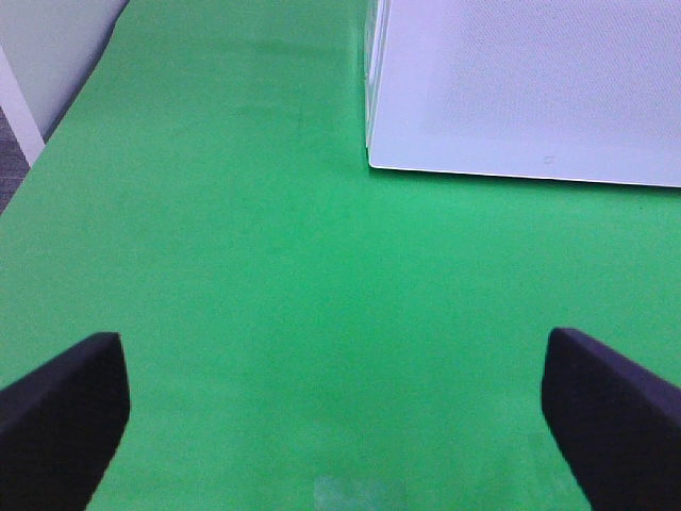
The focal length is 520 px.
The estimated depth of the green cloth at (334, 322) from the camera is 42.8 cm.
